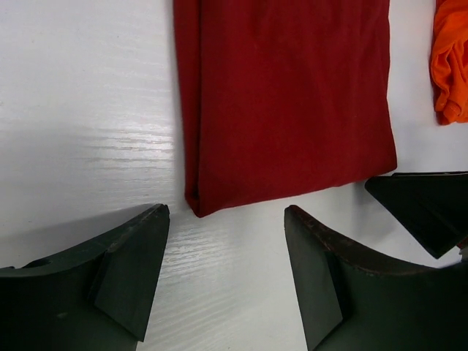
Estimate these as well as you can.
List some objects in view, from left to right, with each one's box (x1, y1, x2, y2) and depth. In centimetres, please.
- dark red folded cloth: [173, 0, 396, 216], 18.6 cm
- orange cloth: [430, 0, 468, 125], 37.4 cm

